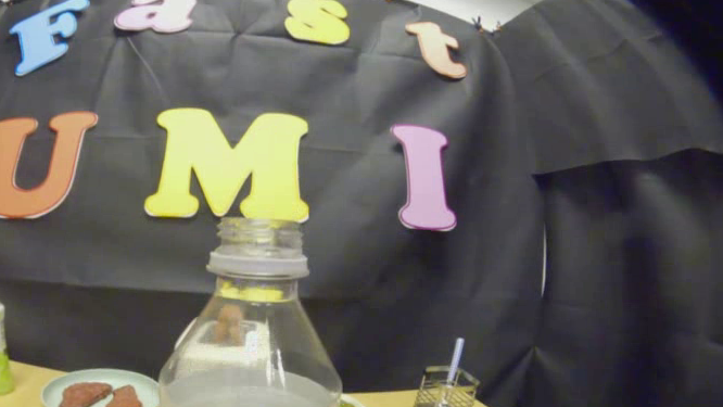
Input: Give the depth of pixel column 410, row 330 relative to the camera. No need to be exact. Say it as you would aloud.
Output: seventy-five centimetres
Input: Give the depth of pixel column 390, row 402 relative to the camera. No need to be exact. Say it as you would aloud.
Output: fifty-seven centimetres
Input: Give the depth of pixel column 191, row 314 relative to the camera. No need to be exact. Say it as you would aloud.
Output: fifty-eight centimetres
